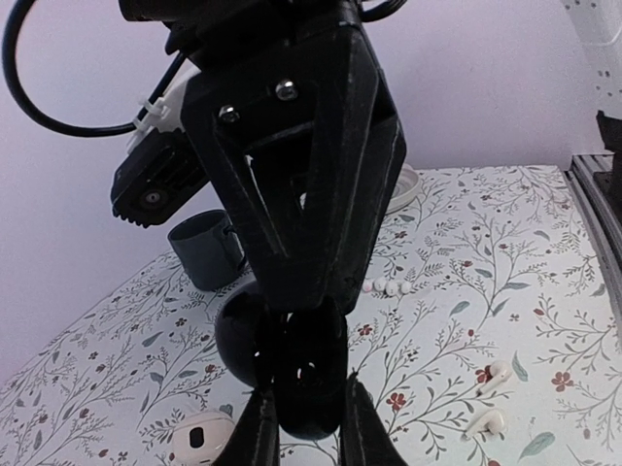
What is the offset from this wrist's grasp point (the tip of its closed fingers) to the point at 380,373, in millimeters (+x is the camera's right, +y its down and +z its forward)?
(59, 68, 159)

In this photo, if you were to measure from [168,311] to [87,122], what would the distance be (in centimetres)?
36.2

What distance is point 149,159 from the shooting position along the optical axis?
0.139 m

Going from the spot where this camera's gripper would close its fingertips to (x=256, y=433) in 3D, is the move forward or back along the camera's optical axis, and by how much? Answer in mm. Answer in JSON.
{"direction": "back", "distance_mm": 26}

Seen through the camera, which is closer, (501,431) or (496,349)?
(501,431)

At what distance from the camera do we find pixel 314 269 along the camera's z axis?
8.5cm

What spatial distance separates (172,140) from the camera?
14.2 centimetres

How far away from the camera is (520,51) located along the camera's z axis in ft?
1.562

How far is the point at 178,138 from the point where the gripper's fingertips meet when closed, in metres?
0.123

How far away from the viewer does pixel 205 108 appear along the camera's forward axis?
0.099 metres

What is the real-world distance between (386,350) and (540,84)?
0.579 m

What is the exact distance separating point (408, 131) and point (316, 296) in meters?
0.653

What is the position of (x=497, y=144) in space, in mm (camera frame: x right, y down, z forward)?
(385, -173, 587)

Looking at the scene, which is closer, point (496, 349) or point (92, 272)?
point (496, 349)

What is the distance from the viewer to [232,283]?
1.459 ft

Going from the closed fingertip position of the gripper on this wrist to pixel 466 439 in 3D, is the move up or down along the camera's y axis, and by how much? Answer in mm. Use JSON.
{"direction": "down", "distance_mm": 90}

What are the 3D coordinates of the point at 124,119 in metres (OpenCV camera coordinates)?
(-0.344, -0.205, 0.536)

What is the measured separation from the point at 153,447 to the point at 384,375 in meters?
0.212

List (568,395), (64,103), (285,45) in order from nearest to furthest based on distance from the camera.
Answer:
(285,45), (568,395), (64,103)

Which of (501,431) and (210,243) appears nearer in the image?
(501,431)

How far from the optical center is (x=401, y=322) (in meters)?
0.297

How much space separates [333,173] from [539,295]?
293mm

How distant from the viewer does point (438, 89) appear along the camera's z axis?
23.21 inches

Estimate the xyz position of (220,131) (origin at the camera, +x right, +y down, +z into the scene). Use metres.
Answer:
(-0.028, -0.031, 0.101)

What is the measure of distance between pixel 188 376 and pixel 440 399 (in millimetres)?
241

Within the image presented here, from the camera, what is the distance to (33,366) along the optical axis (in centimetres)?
36.2

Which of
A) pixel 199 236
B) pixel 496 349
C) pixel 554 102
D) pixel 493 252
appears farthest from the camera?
pixel 554 102
